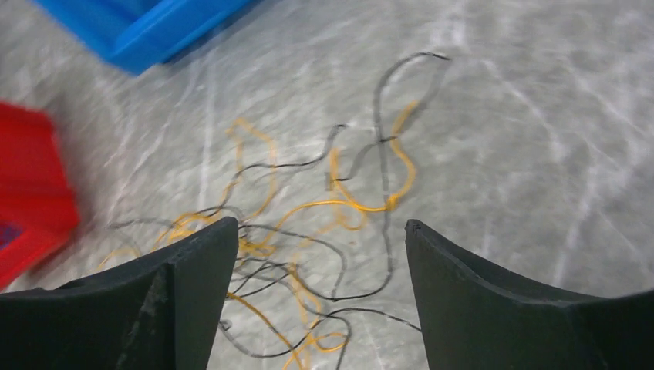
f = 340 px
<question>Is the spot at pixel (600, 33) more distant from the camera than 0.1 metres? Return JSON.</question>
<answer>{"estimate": true}</answer>
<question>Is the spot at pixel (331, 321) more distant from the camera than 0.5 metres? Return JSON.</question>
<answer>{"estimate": false}</answer>
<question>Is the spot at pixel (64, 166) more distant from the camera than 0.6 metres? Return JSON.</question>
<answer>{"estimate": false}</answer>
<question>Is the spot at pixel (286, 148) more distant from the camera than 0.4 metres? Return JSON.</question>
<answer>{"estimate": false}</answer>
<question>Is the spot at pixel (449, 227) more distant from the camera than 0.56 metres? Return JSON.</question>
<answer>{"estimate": false}</answer>
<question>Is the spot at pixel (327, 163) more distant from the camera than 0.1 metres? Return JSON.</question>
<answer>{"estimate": true}</answer>
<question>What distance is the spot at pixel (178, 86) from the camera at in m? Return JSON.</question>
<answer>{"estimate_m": 0.324}</answer>
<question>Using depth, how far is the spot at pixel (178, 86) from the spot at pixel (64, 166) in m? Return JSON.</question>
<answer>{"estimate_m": 0.169}</answer>
